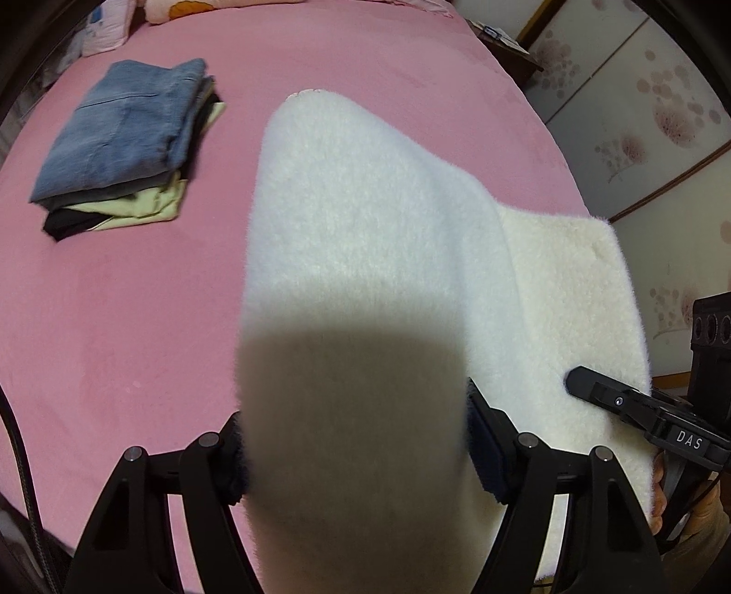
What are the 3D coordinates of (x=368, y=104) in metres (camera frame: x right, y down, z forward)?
(0.005, -0.330, 0.403)

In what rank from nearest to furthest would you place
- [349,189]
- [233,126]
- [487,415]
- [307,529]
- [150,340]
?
[307,529] < [487,415] < [349,189] < [150,340] < [233,126]

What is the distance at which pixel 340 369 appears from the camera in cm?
8.0

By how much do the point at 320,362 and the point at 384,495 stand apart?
0.046m

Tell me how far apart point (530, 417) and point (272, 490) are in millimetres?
161

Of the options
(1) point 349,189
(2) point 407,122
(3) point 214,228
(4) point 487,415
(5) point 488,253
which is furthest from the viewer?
(2) point 407,122

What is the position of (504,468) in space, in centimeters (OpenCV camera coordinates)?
(3.9, 4.8, 6.2)

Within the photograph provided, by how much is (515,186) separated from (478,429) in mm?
466

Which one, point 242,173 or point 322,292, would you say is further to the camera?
point 242,173

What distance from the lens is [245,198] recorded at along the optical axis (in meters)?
0.295

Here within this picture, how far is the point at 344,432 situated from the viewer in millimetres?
74

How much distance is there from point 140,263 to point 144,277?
19 millimetres

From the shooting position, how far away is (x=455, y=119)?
1.455 ft

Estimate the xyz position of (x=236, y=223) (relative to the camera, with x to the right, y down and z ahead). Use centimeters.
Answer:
(-14.2, -8.3, 28.4)

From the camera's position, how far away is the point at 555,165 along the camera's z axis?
1.617 ft

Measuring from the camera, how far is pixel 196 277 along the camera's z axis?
25.5cm

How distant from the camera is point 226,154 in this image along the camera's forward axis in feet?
1.024

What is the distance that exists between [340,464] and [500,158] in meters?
0.537

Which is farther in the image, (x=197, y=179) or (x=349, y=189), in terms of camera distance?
(x=197, y=179)

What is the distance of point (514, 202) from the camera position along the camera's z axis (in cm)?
40.0

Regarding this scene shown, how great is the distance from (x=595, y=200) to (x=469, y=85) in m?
0.952

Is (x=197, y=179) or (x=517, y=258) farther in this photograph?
(x=197, y=179)

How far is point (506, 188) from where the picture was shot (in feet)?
1.337
